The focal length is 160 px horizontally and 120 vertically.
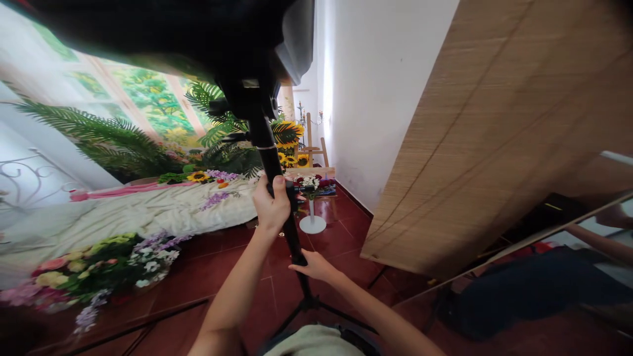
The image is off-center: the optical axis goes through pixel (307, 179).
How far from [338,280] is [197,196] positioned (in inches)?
73.39

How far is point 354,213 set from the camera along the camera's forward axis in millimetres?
1779

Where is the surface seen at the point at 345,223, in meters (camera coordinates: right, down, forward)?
(0.401, 0.627, 1.678)

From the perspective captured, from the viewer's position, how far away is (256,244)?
247 millimetres

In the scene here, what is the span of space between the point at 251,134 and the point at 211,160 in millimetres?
1433

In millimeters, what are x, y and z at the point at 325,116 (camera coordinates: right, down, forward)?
(240, -1086, 2080)

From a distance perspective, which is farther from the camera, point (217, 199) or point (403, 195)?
point (217, 199)

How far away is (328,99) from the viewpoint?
1.85 m

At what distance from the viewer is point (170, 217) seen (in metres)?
1.45

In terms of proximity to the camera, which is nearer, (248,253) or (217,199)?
(248,253)

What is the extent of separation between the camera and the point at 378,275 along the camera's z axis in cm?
123.5

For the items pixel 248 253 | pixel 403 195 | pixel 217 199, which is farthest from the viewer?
pixel 217 199

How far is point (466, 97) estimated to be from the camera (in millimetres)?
423

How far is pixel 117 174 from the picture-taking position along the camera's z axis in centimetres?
221.0

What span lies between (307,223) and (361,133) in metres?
1.35

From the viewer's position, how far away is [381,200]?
2.451ft

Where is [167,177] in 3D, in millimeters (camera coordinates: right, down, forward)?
(-1633, -22, 1833)

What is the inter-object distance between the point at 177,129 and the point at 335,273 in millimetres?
2471

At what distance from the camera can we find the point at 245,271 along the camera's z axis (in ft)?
0.80

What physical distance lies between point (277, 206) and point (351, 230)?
5.577 ft

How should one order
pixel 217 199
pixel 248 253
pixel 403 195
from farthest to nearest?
pixel 217 199, pixel 403 195, pixel 248 253

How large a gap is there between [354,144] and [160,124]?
7.169 ft
